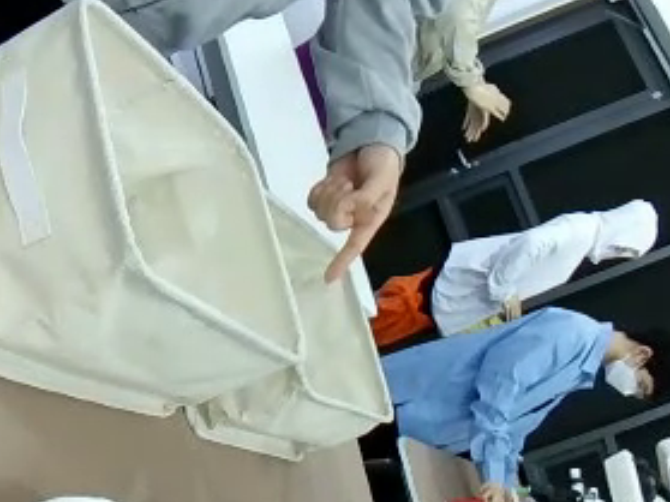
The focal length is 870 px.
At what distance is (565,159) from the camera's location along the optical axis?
14.700ft

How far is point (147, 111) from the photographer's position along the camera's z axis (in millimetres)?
685

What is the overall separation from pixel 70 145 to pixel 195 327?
13.9cm

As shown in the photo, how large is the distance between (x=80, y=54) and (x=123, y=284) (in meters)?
0.15

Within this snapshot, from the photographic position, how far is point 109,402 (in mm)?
625

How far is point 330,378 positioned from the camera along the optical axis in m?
1.01

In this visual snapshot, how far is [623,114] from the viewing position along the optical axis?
4376mm

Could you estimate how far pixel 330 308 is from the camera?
1.04 metres

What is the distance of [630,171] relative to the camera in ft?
14.27

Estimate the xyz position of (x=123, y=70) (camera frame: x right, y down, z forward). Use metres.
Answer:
(-0.155, -0.137, 0.630)

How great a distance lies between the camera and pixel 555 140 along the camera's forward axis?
4488 millimetres

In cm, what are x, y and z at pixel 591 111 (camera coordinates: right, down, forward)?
(136.3, -73.7, 443.9)

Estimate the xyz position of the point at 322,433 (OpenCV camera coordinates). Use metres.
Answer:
(-0.010, 0.187, 0.887)

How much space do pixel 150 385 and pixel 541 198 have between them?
13.465 feet

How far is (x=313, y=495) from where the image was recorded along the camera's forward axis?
100.1cm

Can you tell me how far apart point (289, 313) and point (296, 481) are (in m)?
0.32
